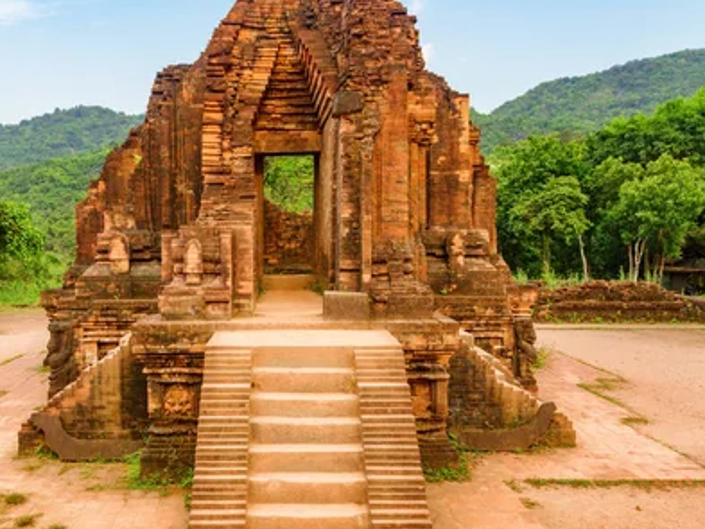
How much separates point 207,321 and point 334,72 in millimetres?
4050

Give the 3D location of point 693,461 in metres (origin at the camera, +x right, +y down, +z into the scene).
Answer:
(3.90, 2.29, 7.45)

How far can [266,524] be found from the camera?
4.55 metres

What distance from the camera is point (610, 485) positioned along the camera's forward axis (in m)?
6.63

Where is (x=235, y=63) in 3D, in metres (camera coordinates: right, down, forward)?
(-1.67, -2.86, 8.44)

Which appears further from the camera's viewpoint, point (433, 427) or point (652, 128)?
point (652, 128)

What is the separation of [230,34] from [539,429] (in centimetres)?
672

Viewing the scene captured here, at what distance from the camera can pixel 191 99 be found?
9299 millimetres

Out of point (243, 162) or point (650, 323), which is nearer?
point (243, 162)

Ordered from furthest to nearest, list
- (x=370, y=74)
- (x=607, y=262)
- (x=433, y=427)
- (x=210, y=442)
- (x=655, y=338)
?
(x=607, y=262) > (x=655, y=338) > (x=370, y=74) > (x=433, y=427) > (x=210, y=442)

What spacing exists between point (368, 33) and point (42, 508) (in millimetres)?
6634

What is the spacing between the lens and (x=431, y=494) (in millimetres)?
5979

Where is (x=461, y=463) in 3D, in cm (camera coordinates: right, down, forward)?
(118, 219, 675)

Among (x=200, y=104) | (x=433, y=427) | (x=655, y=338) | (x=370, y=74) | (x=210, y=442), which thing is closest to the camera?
(x=210, y=442)

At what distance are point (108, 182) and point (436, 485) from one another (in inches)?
275

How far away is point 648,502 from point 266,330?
4210mm

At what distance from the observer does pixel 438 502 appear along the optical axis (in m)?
5.79

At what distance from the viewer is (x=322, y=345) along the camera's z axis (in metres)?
6.21

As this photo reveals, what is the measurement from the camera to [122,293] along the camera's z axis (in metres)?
8.62

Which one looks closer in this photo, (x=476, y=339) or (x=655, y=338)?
(x=476, y=339)

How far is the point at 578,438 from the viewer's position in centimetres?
809

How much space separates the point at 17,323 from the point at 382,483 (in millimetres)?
18676

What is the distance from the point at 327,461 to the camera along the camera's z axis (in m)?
5.10
